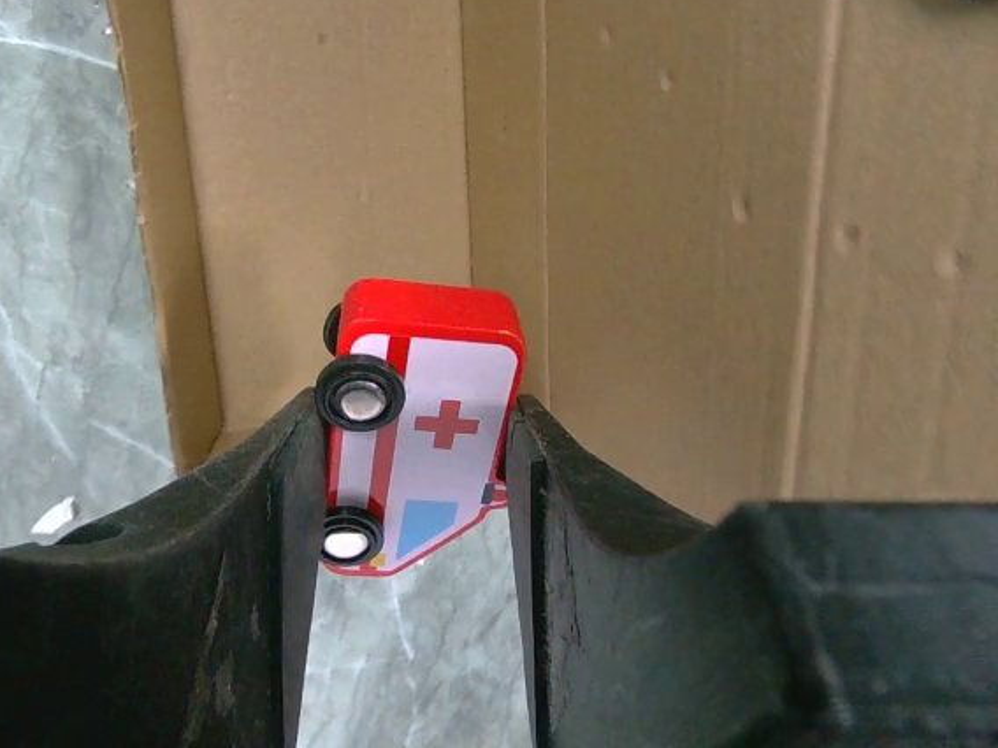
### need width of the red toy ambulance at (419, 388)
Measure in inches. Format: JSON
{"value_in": 1.4}

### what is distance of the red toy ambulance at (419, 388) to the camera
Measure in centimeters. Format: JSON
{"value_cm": 12.8}

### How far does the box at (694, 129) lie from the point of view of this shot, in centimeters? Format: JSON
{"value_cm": 12.8}

